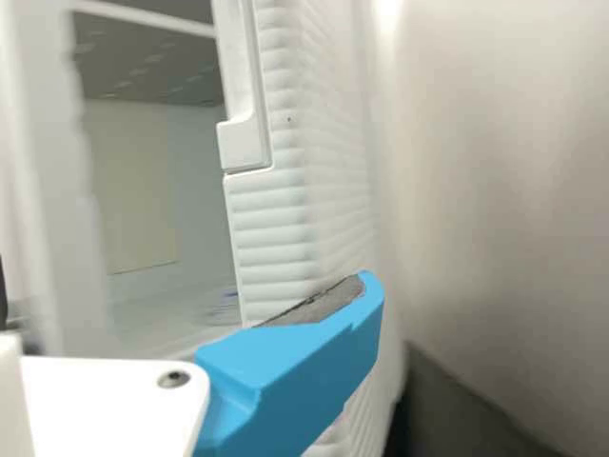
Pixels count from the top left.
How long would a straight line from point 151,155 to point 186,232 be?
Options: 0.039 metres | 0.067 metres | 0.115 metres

0.115 metres

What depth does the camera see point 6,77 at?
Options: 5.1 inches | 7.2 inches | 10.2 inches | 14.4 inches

10.2 inches

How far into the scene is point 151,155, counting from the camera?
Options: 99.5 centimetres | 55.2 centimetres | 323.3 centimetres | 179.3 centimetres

55.2 centimetres

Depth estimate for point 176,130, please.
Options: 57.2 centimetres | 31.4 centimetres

57.2 centimetres

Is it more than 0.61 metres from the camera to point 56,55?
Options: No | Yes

No

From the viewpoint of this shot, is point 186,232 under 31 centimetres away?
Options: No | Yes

No

